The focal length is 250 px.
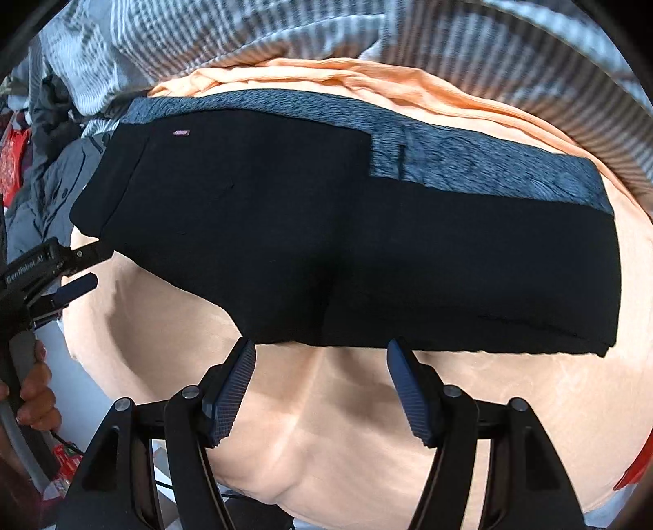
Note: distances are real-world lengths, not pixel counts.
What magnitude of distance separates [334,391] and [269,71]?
0.333m

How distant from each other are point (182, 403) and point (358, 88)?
11.41 inches

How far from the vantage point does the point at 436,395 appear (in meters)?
0.072

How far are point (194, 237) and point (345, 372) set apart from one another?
0.156 meters

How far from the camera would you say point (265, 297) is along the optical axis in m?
0.171

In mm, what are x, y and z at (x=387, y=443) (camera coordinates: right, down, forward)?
(49, 122, 151)

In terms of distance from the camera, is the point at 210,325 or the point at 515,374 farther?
the point at 210,325

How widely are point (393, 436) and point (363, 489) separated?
59 mm

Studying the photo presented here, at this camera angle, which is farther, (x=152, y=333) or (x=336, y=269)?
(x=152, y=333)

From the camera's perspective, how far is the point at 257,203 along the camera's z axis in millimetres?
179

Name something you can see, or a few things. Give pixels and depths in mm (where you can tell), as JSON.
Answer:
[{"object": "pants", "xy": [347, 244], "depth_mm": 161}, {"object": "striped blanket", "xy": [408, 36]}, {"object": "soft peach sheet", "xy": [347, 427], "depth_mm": 169}, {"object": "grey knit waistband", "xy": [489, 167], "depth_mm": 135}]

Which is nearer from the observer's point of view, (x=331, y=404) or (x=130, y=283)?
(x=331, y=404)

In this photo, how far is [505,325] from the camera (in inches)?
5.18

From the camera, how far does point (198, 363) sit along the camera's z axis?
20.5cm

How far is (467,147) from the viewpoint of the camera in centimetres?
14.1

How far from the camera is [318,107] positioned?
17.3 cm

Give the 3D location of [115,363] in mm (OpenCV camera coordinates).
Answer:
(-268, 113, 233)

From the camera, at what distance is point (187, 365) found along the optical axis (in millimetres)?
207
